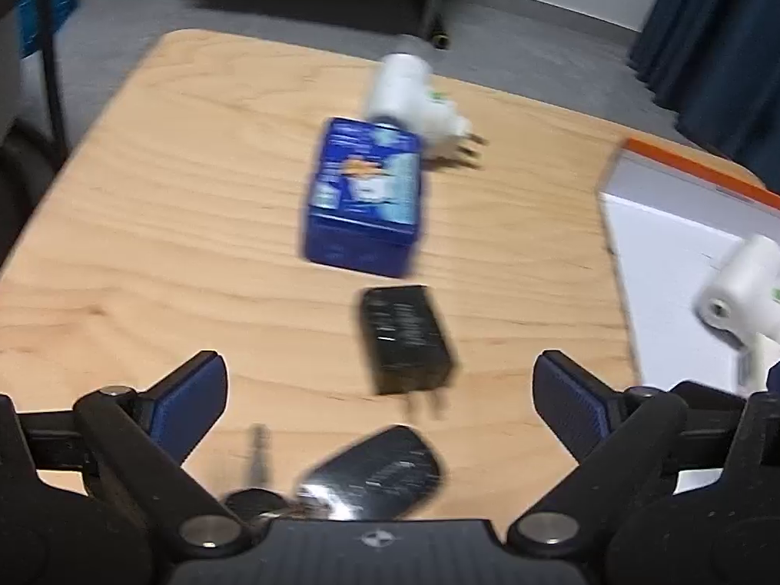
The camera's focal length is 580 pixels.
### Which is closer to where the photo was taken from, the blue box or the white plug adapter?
blue box

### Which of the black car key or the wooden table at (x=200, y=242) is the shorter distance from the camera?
black car key

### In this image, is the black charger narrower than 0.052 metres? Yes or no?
Yes

